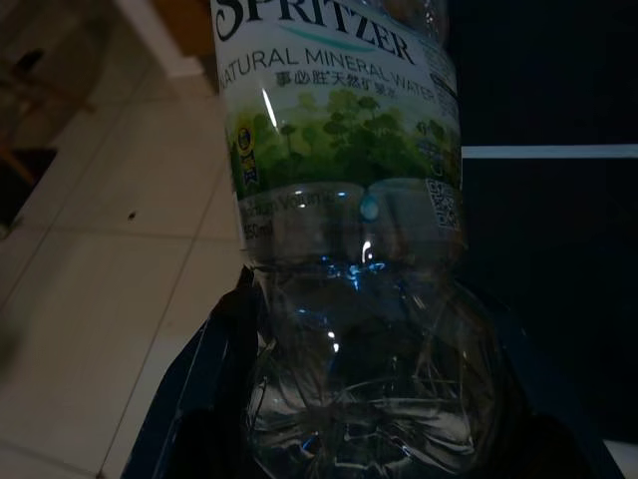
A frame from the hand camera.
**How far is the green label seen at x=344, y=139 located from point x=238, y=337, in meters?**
They're about 0.042 meters apart.

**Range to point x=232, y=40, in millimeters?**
Point x=232, y=40 sits about 76 millimeters away.

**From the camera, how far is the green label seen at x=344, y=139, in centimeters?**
Around 6.9 centimeters.

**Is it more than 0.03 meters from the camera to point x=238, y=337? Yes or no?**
yes

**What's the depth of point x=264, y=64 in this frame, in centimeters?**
Around 7.4 centimeters.

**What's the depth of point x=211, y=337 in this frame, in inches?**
Point x=211, y=337 sits about 3.0 inches away.

